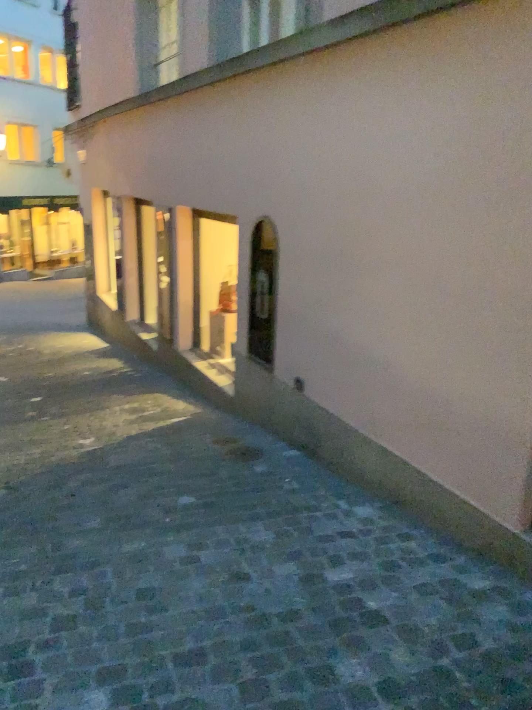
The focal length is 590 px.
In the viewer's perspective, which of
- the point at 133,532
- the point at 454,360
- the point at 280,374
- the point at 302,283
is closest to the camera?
the point at 454,360

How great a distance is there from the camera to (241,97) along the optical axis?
4.48 meters

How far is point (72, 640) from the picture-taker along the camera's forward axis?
202 cm

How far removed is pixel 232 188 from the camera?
478 centimetres

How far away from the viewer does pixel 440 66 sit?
2535 millimetres

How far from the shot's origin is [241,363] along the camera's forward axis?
15.9ft

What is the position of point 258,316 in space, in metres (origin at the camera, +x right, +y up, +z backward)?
(-0.06, 0.24, -4.51)

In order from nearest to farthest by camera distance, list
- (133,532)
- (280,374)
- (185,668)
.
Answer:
(185,668), (133,532), (280,374)

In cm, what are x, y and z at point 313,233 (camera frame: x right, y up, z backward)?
(30, 70, -362)

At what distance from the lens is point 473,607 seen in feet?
6.99

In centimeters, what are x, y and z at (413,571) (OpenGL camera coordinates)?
(60, -91, -238)

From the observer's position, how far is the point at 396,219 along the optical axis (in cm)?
288

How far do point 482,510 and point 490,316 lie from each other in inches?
33.3

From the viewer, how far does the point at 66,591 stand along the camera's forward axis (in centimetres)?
231

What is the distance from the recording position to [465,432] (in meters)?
2.60

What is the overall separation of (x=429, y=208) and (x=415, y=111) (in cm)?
46

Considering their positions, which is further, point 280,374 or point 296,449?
point 280,374

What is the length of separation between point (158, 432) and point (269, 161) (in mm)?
2106

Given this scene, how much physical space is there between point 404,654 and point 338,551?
67 cm

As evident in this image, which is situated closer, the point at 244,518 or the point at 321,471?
the point at 244,518

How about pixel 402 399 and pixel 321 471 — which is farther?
pixel 321 471

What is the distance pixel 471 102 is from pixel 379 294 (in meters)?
1.02

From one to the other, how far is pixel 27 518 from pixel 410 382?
80.4 inches
